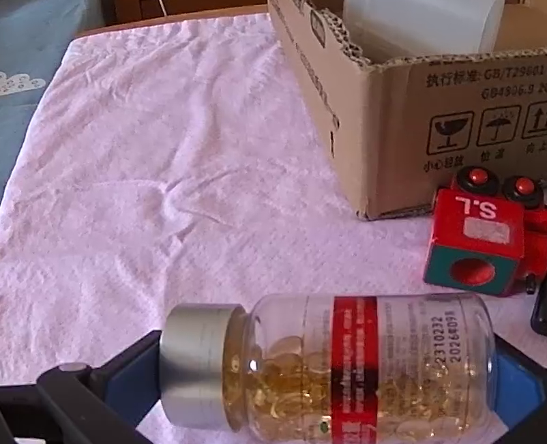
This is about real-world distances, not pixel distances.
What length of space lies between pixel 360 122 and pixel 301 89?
0.381 ft

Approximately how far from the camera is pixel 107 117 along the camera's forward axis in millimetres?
304

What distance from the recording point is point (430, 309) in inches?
5.06

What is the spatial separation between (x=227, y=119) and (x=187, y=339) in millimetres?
185

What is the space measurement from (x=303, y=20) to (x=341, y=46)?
73 millimetres

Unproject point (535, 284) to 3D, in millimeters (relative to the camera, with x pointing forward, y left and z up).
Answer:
(174, -98, -24)

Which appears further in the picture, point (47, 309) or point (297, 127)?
point (297, 127)

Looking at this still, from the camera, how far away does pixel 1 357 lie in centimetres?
18.0

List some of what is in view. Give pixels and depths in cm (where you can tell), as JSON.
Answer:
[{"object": "clear capsule bottle", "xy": [330, 366]}, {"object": "red toy block", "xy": [479, 243], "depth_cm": 17.4}, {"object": "pink cloth", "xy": [166, 182], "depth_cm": 25.1}, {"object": "white plastic jar", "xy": [417, 7], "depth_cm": 23.9}]

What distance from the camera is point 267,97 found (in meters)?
0.308

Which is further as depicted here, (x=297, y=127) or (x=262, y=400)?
(x=297, y=127)

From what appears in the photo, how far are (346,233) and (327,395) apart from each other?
0.358ft

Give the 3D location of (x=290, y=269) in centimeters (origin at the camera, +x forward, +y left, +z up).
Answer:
(20.6, -0.7, -1.9)

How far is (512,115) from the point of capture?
0.195 metres

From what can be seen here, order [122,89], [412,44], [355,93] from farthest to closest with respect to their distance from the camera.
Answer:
[122,89] → [412,44] → [355,93]

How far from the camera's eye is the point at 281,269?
20.7cm

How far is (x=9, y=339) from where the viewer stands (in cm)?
18.6

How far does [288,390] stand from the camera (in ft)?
0.398
